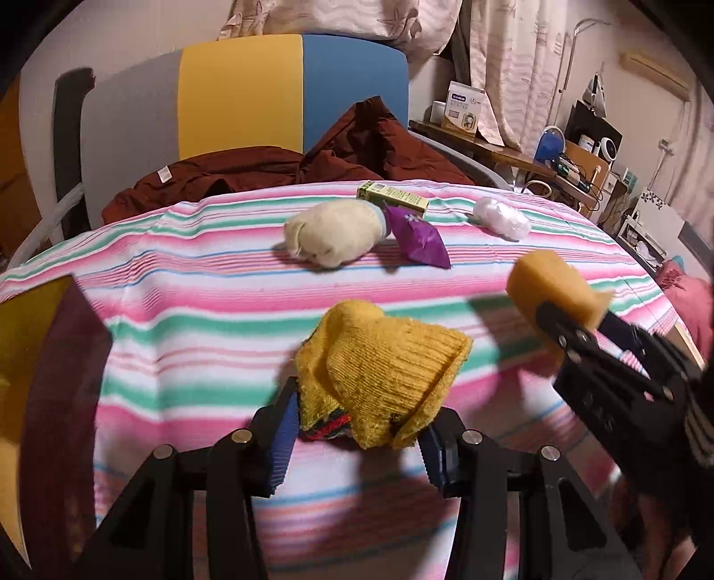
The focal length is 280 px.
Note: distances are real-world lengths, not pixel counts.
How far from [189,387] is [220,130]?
2.586 feet

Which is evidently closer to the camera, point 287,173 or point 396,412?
point 396,412

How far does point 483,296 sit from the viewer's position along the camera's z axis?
20.8 centimetres

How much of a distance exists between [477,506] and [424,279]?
0.184m

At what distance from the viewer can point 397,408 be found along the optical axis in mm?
85

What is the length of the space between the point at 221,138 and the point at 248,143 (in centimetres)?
8.8

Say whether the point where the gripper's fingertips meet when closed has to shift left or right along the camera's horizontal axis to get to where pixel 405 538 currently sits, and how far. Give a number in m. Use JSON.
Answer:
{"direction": "right", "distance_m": 0.022}

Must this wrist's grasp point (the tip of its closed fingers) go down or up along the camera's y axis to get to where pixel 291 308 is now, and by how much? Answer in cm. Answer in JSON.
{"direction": "up", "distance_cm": 3.8}

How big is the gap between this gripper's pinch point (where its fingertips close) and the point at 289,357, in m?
0.039

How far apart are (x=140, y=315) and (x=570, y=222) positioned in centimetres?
70.1

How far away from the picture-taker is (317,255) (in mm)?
191

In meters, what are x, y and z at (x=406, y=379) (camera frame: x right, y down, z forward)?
(0.017, 0.022, 0.085)

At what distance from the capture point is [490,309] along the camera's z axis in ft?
0.649

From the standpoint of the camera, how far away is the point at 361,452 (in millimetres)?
114

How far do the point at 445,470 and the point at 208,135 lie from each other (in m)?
0.877

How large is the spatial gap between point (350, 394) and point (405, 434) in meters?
0.023

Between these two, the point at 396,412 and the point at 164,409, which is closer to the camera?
the point at 396,412

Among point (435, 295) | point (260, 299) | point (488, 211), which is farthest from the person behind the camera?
point (488, 211)

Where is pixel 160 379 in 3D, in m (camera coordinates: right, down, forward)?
(-0.113, 0.039, 0.127)

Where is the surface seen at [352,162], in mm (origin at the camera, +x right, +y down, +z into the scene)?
(-6, -419, 684)

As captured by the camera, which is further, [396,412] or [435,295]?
[435,295]

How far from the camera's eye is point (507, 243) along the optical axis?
0.286 m

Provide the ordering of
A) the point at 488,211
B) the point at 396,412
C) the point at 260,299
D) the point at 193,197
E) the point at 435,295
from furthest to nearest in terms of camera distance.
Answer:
the point at 193,197 > the point at 488,211 > the point at 435,295 > the point at 260,299 > the point at 396,412

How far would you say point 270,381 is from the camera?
132mm

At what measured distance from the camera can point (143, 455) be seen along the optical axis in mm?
93

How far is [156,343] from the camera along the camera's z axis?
14.1 cm

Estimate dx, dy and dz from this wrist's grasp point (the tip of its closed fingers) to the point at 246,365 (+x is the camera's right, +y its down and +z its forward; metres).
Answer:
(-0.057, -0.007, 0.005)
